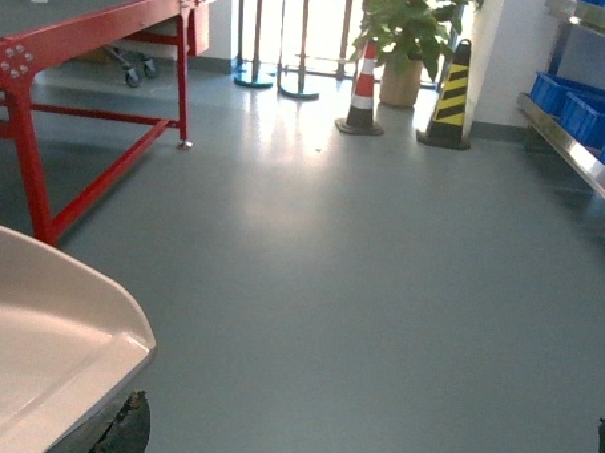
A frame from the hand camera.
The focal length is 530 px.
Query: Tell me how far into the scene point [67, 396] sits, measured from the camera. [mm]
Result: 256 millimeters.
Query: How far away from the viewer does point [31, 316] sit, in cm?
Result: 30.1 centimeters.
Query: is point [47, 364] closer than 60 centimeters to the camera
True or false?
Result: True.
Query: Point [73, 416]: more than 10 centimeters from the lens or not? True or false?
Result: True.
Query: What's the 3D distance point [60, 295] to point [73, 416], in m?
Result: 0.079 meters.
